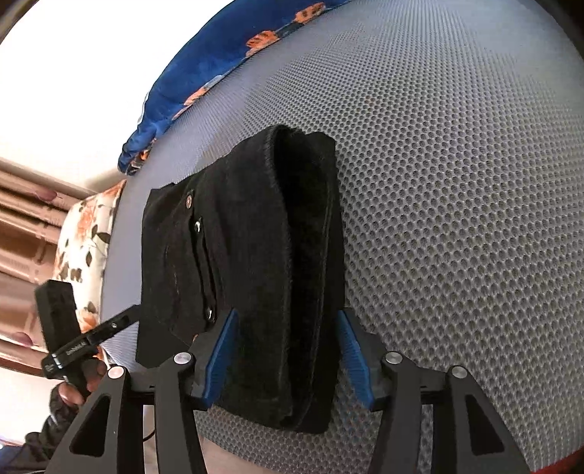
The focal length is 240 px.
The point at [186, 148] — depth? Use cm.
That's 36.8 centimeters.
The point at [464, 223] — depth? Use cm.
That's 10.7 centimeters.
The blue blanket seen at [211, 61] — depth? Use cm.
That's 32.9 centimeters.
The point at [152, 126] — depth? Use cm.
That's 45.6 centimeters.
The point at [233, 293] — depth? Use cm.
That's 13.8 centimeters.
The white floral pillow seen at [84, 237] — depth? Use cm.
That's 59.5 centimeters.
